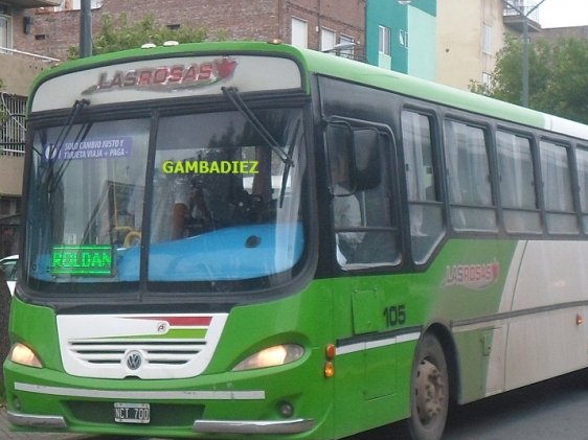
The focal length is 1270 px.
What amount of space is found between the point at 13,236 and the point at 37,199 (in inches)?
1224

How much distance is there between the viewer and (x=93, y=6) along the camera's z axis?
5520cm

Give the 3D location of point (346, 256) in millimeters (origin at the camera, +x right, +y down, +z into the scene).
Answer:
(365, 253, 8780)

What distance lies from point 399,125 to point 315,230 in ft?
5.72

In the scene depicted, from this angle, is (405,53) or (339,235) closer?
(339,235)

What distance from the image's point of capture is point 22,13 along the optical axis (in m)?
38.7

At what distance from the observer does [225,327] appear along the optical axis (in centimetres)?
832

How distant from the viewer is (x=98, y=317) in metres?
8.75

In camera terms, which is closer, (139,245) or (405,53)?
(139,245)

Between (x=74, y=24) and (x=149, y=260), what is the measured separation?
43.2m

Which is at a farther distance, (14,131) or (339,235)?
(14,131)

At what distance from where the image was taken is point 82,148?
9.19 metres

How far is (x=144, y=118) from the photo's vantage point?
29.4ft

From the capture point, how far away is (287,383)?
821 cm

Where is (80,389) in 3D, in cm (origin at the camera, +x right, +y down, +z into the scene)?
(-146, 116, 870)

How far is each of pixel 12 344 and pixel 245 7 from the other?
37544 millimetres

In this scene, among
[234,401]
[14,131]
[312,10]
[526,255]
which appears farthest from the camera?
[312,10]

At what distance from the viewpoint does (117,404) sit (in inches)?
338

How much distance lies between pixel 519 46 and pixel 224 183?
104ft

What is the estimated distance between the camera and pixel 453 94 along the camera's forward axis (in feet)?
35.9

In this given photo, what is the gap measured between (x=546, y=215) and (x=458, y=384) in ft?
9.49

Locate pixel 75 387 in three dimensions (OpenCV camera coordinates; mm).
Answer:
(-1490, 1144, 8713)

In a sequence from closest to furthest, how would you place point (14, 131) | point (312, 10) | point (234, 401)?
point (234, 401) < point (14, 131) < point (312, 10)
